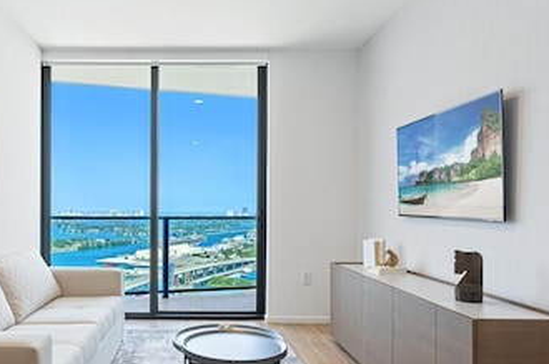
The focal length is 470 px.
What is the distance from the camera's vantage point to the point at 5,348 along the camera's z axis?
157 centimetres

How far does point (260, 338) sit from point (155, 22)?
2.65m

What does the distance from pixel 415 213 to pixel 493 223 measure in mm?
830

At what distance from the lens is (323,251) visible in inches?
192

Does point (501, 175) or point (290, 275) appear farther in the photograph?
point (290, 275)

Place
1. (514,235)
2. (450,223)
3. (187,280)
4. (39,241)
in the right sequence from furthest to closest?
(187,280), (39,241), (450,223), (514,235)

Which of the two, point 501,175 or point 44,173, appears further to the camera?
point 44,173

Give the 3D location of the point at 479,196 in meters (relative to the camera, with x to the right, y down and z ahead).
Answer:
(1.09, 0.10, 2.86)

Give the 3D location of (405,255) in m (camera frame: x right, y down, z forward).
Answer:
(0.97, 0.58, 3.88)

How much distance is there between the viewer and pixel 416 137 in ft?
11.9

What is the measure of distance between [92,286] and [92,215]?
4.67 ft

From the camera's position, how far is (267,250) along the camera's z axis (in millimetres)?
4814

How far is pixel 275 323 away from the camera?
4712 mm

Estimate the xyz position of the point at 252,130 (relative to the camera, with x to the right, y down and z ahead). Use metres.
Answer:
(-0.27, -0.53, 5.05)

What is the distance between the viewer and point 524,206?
2.57 m

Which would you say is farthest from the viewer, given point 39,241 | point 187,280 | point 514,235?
point 187,280

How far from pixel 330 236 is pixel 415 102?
1649 mm

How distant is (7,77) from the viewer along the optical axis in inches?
142

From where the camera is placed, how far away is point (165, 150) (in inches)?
190

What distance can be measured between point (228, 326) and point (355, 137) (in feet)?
8.55

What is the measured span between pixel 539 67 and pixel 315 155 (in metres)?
2.57

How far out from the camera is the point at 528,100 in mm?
2602

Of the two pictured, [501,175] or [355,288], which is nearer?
[501,175]
